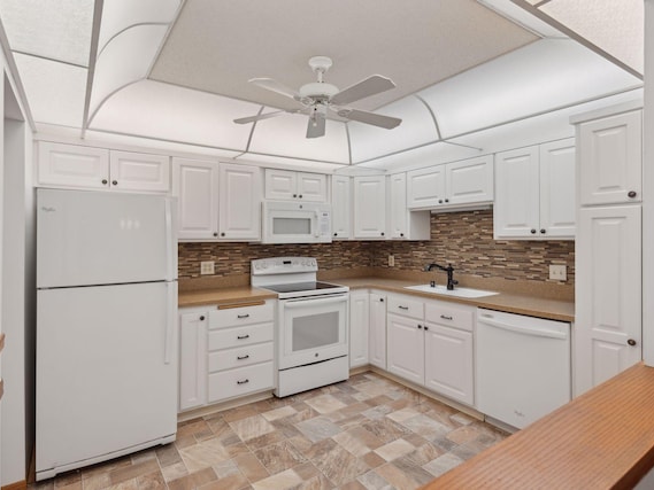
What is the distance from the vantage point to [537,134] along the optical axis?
2.93 m

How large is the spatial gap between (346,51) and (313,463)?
2463 millimetres

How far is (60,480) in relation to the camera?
2.15 metres

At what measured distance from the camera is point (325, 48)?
2.04 m

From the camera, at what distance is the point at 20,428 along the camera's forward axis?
201 cm

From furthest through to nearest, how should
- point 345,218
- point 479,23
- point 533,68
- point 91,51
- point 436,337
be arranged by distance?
point 345,218
point 436,337
point 533,68
point 479,23
point 91,51

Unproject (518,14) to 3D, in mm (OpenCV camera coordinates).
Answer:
(868, -1048, 1734)

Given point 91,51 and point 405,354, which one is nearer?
point 91,51

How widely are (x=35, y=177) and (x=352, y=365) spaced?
10.00ft

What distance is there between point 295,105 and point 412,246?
6.93ft

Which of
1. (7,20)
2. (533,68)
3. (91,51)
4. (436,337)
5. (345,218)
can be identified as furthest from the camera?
(345,218)

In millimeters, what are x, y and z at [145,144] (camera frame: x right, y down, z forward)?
(-1520, -845, 3061)

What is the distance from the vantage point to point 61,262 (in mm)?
2133

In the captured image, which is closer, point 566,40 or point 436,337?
point 566,40

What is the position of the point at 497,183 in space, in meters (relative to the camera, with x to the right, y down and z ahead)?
(1.38, -0.50, 3.10)

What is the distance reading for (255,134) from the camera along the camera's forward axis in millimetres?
3409

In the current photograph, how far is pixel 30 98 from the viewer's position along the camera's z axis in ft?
6.64

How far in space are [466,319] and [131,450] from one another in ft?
8.26

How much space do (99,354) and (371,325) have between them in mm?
2439

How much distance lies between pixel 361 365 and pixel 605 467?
10.4ft

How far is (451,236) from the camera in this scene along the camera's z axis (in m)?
3.84

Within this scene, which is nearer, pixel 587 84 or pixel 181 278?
pixel 587 84

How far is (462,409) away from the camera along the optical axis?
303 cm
